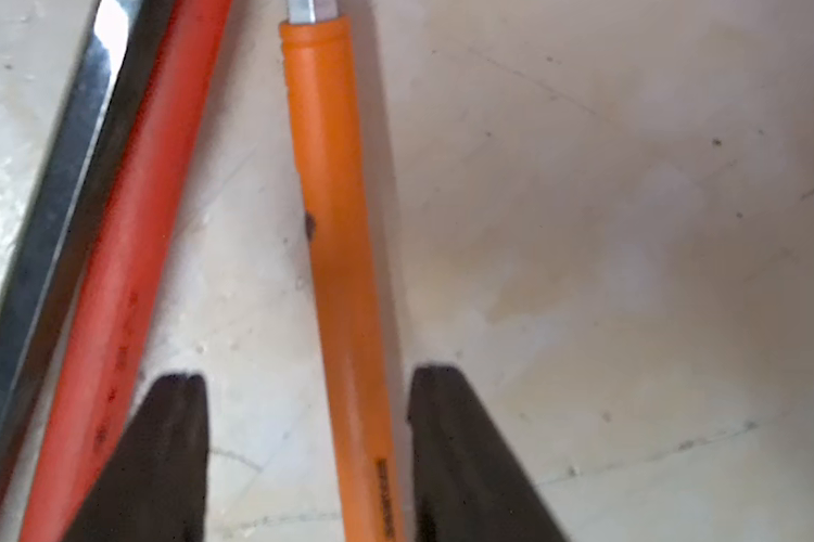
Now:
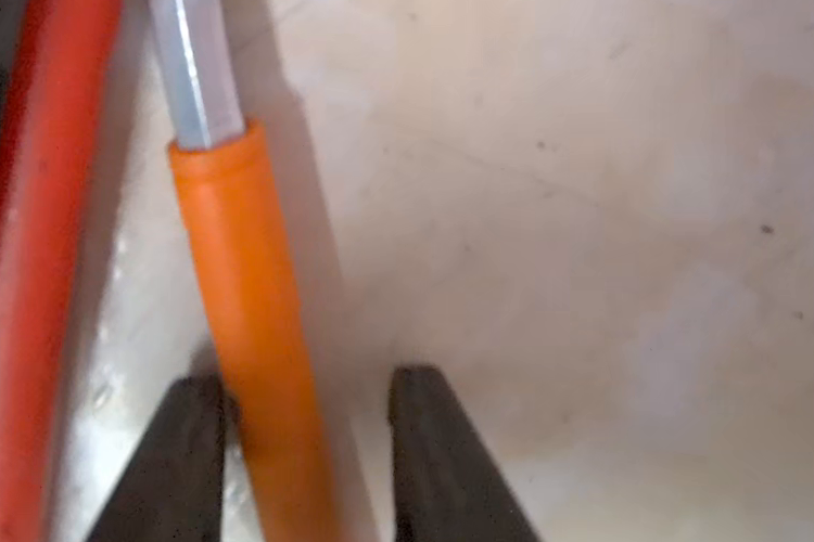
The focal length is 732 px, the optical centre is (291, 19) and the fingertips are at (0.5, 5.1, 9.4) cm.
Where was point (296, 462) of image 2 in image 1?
[353, 284]
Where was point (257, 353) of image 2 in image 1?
[331, 187]
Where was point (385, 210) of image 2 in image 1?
[429, 99]
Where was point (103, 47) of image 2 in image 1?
out of view
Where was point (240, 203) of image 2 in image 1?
[329, 67]
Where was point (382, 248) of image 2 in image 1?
[424, 128]
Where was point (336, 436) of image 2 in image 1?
[380, 274]
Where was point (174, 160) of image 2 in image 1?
[284, 33]
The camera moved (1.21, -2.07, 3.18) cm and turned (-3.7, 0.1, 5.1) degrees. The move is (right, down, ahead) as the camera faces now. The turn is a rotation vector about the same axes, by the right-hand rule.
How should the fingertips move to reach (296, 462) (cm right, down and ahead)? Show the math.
In image 1: (353, 284)
Lens distortion: small
Corrected for the turn = (353, 284) rotated by (3.7, -0.1, -5.1) degrees = (371, 225)
Disparity in y = 225 - 462 = -237 px
Pixels from centre = 225 - 19 = 206 px
Depth = (focal length * move down - pixels from centre * move ahead) / disparity = (732 * (-2.07) - 206 * 3.18) / (-237) = (-1515.24 - 655.08) / (-237) = -2170.32 / (-237) = 9.2 cm
Right of the camera: about 0.1 cm
Down from the camera: about 5.2 cm
Offset = (right, down, depth) - fingertips = (0.1, 5.2, 9.2) - (0.5, 5.1, 9.4) = (-0.4, 0.1, -0.2) cm
Between the fingers? yes
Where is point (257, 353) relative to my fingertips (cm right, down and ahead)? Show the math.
In image 1: (331, 187)
Lens distortion: small
Corrected for the turn = (331, 187) rotated by (3.7, -0.1, -5.1) degrees = (342, 134)
Disparity in y = 134 - 353 = -219 px
Pixels from centre = 134 - 19 = 115 px
Depth = (focal length * move down - pixels from centre * move ahead) / disparity = (732 * (-2.07) - 115 * 3.18) / (-219) = (-1515.24 - 365.7) / (-219) = -1880.94 / (-219) = 8.6 cm
Right of the camera: about -0.4 cm
Down from the camera: about 3.7 cm
Offset = (right, down, depth) - fingertips = (-0.4, 3.7, 8.6) - (0.5, 5.1, 9.4) = (-0.9, -1.4, -0.8) cm
Between the fingers? maybe
